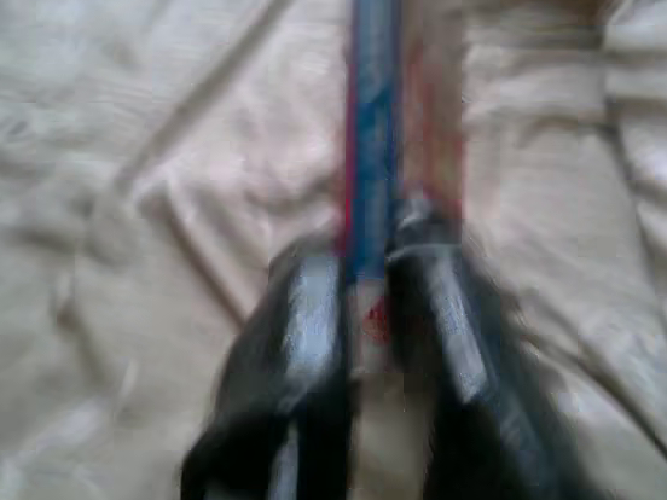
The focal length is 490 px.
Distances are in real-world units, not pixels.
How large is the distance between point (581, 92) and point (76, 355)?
45.9 cm

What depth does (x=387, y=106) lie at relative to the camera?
0.089 meters

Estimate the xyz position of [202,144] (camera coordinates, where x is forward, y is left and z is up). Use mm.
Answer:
(432, 119, 95)

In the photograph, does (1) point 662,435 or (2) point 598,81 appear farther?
(2) point 598,81

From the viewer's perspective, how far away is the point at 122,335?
303mm

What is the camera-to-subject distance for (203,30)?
538 millimetres

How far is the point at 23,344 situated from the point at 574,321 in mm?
347

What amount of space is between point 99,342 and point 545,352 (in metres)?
0.277

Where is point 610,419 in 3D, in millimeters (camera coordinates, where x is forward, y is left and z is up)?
(270, -156, -96)

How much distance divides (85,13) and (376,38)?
1.968ft

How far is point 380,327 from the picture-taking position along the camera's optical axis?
0.083 metres

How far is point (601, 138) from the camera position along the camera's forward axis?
1.286 ft

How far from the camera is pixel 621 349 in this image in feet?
0.944

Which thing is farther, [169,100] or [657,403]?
[169,100]

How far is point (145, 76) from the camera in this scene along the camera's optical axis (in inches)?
20.12

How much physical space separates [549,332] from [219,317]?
213 mm

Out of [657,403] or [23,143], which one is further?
[23,143]

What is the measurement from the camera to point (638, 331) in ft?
0.924

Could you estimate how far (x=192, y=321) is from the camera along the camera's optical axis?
31.2 centimetres

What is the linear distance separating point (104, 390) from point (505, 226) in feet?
0.984

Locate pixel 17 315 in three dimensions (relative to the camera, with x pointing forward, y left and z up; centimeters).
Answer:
(31.2, 20.3, -4.2)

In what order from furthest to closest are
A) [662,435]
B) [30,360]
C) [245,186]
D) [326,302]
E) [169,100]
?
[169,100]
[245,186]
[30,360]
[662,435]
[326,302]

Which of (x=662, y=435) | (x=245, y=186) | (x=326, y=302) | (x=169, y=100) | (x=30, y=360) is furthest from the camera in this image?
(x=169, y=100)
